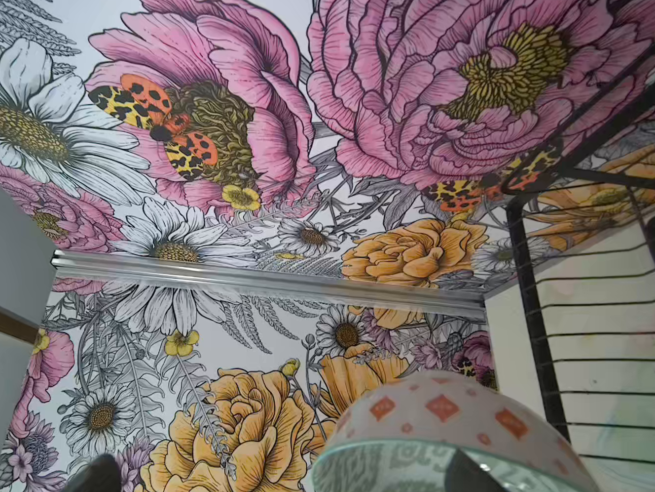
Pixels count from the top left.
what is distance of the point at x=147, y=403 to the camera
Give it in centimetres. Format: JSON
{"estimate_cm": 57.2}
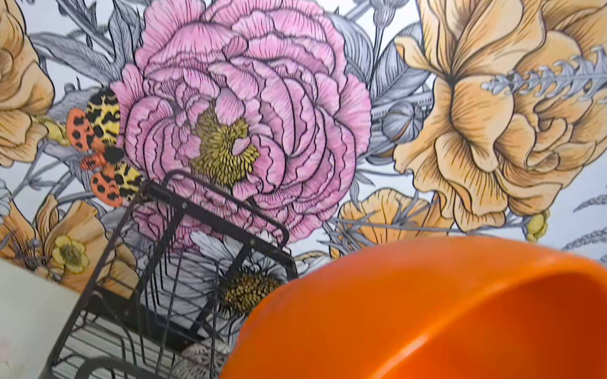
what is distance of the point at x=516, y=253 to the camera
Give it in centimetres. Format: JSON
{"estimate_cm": 7.4}
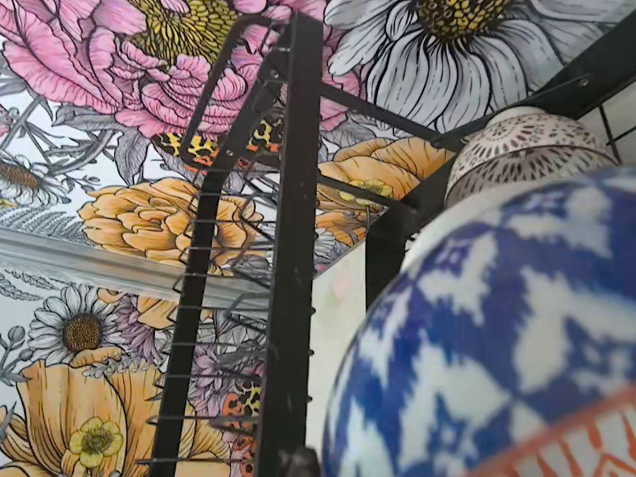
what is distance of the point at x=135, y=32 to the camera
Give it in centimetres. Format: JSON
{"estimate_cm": 39.8}
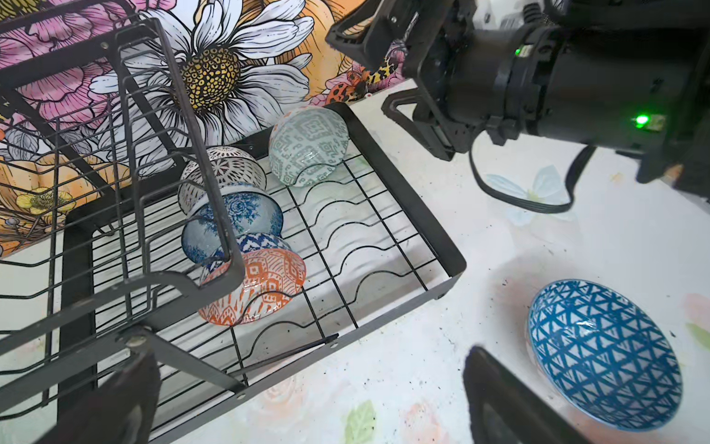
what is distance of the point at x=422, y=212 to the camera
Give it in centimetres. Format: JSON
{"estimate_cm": 38.1}
